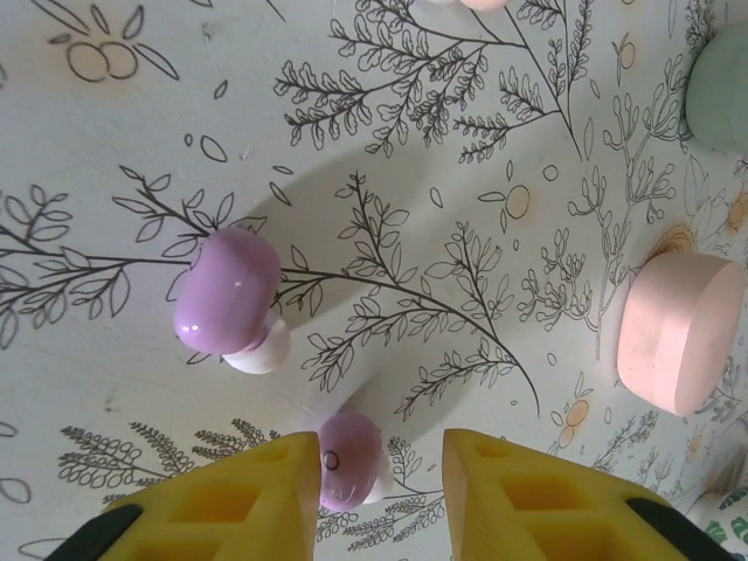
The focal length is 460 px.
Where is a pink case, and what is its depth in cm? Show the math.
Pixel: (677, 332)
Endpoints: (659, 408), (695, 252)
Size in the image = sqrt((695 - 659)**2 + (408 - 252)**2) = 160 px
Real size ~ 5.6 cm
Distance = focal length * real size / size in the image = 460 * 5.6 / 160 = 16.1 cm
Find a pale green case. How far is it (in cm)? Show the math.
Pixel: (725, 82)
Endpoints: (716, 35), (716, 149)
Size in the image = 149 - 35 = 114 px
Real size ~ 3.5 cm
Distance = focal length * real size / size in the image = 460 * 3.5 / 114 = 14.1 cm
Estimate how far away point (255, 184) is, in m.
0.082
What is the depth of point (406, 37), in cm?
9.0
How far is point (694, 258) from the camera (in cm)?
15.4
